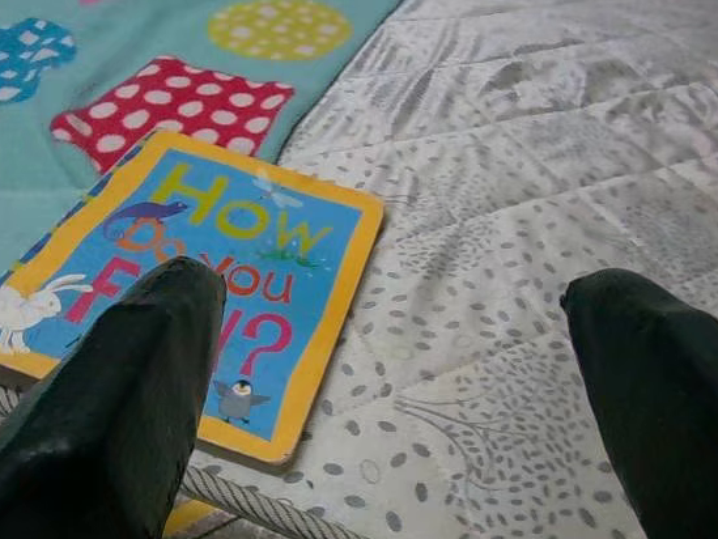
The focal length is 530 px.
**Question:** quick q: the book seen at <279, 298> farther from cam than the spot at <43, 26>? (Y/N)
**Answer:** N.

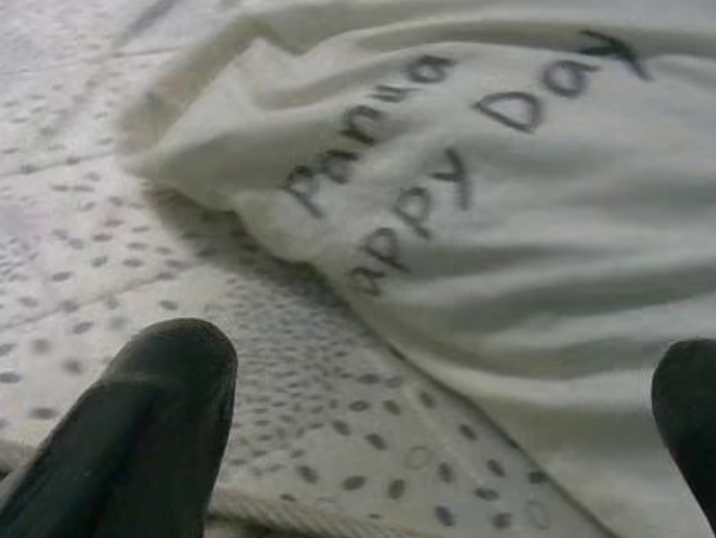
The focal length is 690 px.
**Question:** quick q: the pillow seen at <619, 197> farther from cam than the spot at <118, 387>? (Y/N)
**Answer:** Y.

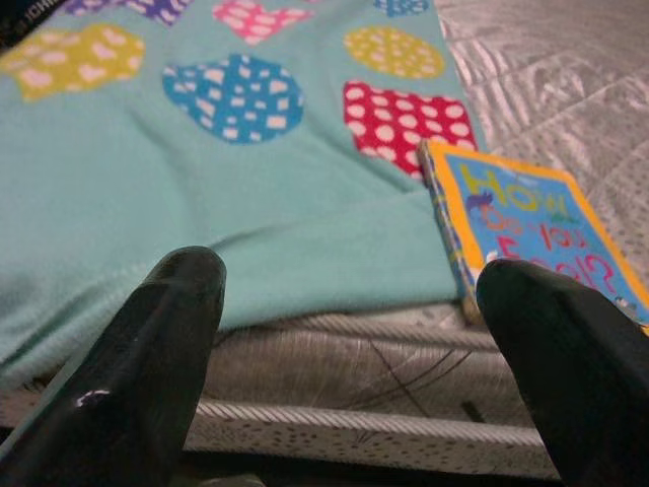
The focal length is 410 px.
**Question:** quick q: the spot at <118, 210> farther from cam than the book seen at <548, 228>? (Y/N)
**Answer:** N.

